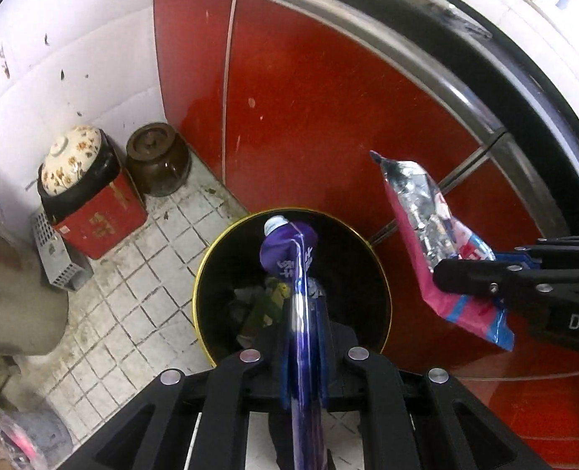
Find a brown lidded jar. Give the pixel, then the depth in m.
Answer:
[157,159], 0.665 m

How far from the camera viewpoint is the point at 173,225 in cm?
79.5

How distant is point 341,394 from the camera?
2.40 inches

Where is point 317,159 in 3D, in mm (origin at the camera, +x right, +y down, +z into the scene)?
(41, -113, 370)

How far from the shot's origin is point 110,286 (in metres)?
0.67

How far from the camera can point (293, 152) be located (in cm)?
40.2

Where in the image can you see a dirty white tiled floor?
[143, 289]

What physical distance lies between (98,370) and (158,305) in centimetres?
32.3

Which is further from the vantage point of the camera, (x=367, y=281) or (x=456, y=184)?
(x=367, y=281)

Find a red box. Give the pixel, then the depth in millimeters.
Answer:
(101, 218), 575 millimeters

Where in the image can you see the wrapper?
(435, 238)

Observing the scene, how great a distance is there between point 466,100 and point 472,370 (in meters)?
0.48

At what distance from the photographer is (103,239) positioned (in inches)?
25.26

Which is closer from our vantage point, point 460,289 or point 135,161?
point 460,289

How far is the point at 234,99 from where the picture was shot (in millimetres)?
425

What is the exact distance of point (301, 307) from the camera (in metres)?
0.10

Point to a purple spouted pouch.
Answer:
(297,264)

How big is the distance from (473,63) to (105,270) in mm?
957

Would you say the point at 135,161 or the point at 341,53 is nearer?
the point at 341,53

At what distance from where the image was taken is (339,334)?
0.09 meters

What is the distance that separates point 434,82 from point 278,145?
0.29 metres

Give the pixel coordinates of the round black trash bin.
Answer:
(201, 272)

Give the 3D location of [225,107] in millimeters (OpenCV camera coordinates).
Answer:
(-132, -257, 464)
